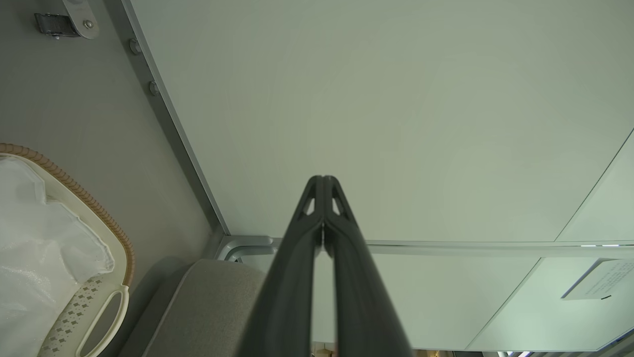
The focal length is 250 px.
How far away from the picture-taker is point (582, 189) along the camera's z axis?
2.133 feet

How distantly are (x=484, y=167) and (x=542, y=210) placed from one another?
27.9cm

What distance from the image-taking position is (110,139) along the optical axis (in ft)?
1.706

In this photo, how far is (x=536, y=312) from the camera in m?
1.093

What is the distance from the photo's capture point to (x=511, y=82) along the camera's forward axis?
0.494m

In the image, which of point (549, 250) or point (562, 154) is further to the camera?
point (549, 250)

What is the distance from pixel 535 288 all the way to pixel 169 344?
1294 mm

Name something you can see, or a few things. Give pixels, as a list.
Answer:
- paper label (592,280)

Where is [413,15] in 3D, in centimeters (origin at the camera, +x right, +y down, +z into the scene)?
(18.1, -30.5, 43.9)

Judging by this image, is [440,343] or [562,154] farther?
[440,343]

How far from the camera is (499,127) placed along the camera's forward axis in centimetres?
56.0

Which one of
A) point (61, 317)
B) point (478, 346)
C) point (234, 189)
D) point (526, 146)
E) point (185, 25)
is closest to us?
point (61, 317)

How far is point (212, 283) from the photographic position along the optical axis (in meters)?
0.591

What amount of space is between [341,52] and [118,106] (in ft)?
1.694

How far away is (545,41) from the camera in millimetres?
437

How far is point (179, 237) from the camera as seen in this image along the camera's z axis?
75.3 cm

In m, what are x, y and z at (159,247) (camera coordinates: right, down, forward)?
(-0.436, 0.191, 0.672)

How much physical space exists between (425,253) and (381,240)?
6.68 inches
